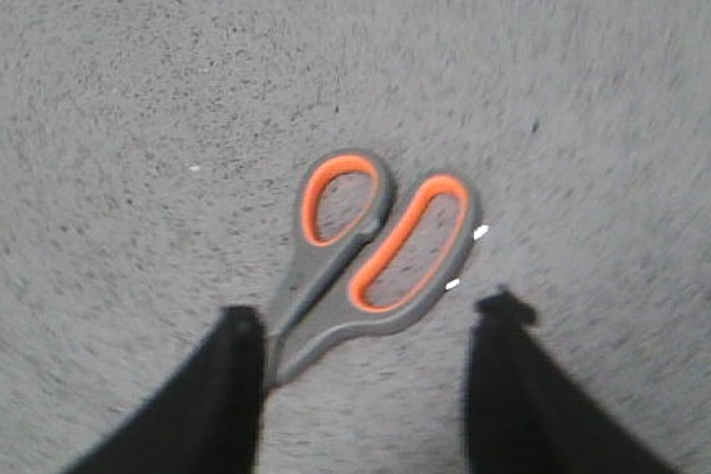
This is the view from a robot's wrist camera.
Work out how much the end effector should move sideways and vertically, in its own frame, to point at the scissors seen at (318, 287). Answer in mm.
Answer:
Left by 17 millimeters, then down by 95 millimeters
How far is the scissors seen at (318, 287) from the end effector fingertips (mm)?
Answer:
Roughly 203 millimeters
